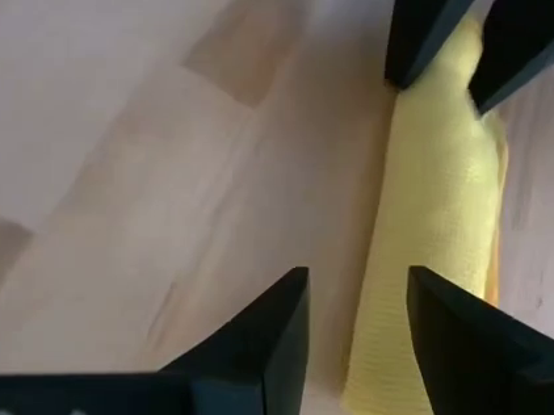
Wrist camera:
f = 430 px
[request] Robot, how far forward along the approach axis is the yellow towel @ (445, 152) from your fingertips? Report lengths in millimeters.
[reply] About 56 millimeters, forward only.
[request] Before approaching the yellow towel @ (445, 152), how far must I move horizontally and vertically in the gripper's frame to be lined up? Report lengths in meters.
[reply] Shift 0.036 meters right and 0.022 meters up.
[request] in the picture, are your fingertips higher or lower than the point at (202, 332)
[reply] In the picture, the fingertips appear higher than the point at (202, 332).
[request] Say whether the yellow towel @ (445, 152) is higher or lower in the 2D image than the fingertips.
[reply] The yellow towel @ (445, 152) is higher in the 2D image.
